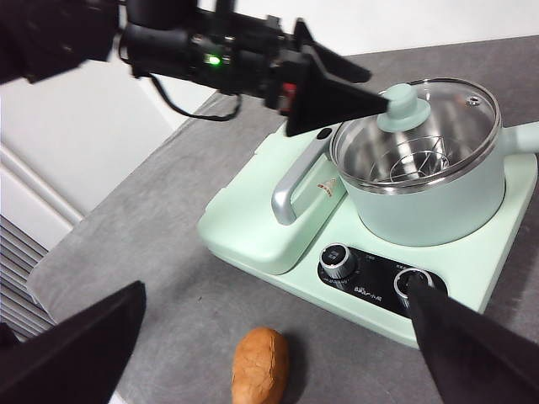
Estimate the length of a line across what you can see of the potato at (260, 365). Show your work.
Real span ≈ 5.9 cm
Edges: (232, 365), (288, 365)
Apparent span = 288 - 232 = 56 px
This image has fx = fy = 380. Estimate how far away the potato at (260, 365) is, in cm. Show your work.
Depth = focal length · real span / apparent span = 380 · 5.9 / 56 = 40.0 cm
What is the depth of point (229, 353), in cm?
46.2
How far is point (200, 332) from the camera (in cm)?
50.3
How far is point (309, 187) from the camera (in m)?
0.457
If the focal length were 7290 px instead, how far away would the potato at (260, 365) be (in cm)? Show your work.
Depth = focal length · real span / apparent span = 7290 · 5.9 / 56 = 768.1 cm
